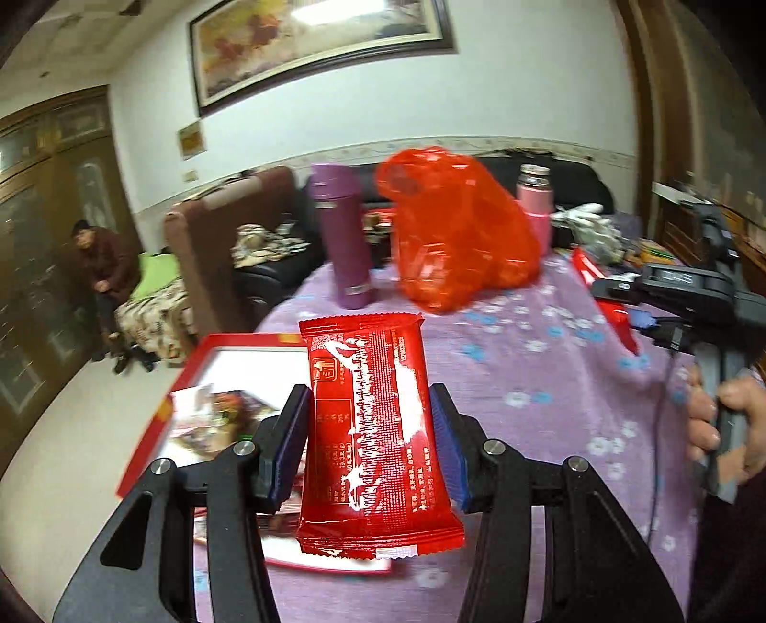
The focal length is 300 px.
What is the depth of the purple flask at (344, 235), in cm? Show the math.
Physical span ≈ 5.9 cm
Endpoints: (322, 239), (362, 232)
Span in the image = √((362 - 322)² + (239 - 232)²) = 41 px
Distance = focal length × physical span / span in the image = 300 × 5.9 / 41 = 43.2 cm
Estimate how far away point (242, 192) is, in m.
1.334
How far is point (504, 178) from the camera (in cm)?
130.9
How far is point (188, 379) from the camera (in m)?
0.318
